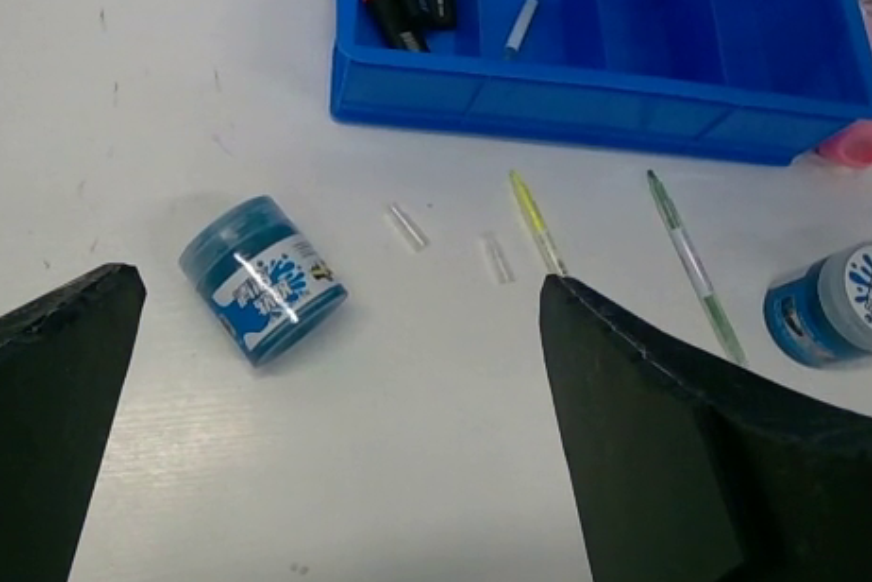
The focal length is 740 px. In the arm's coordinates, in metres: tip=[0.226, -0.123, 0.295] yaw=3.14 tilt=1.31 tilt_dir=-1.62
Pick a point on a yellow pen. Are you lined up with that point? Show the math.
Yellow pen: at (540, 233)
Going straight down, the gripper lands at: (259, 442)
Offset right in the image ≈ 0.171 m
Offset up in the image ≈ 0.132 m
Image right, in the arm's axes = (cos(yaw), sin(yaw)) = (cos(3.14), sin(3.14)) = (-1.000, 0.002)
Image up, in the arm's axes = (-sin(yaw), cos(yaw)) = (-0.002, -1.000)
Move = offset right * image right + offset up * image up = 0.171 * (-1.000, 0.002) + 0.132 * (-0.002, -1.000) = (-0.171, -0.132) m
Target = tip + move = (0.226, -0.123) + (-0.171, -0.132) = (0.055, -0.255) m
Distance to move = sqrt((-0.171)^2 + (-0.132)^2) = 0.216 m
Lined up (within 0.02 m)? 0.216 >= 0.02, so no
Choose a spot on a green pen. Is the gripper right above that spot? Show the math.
Green pen: at (687, 252)
Going straight down, the gripper lands at: (259, 442)
Offset right in the image ≈ 0.272 m
Offset up in the image ≈ 0.125 m
Image right, in the arm's axes = (cos(yaw), sin(yaw)) = (cos(3.14), sin(3.14)) = (-1.000, 0.002)
Image up, in the arm's axes = (-sin(yaw), cos(yaw)) = (-0.002, -1.000)
Move = offset right * image right + offset up * image up = 0.272 * (-1.000, 0.002) + 0.125 * (-0.002, -1.000) = (-0.272, -0.124) m
Target = tip + move = (0.226, -0.123) + (-0.272, -0.124) = (-0.046, -0.247) m
Distance to move = sqrt((-0.272)^2 + (-0.124)^2) = 0.299 m
Lined up (within 0.02 m)? 0.299 >= 0.02, so no
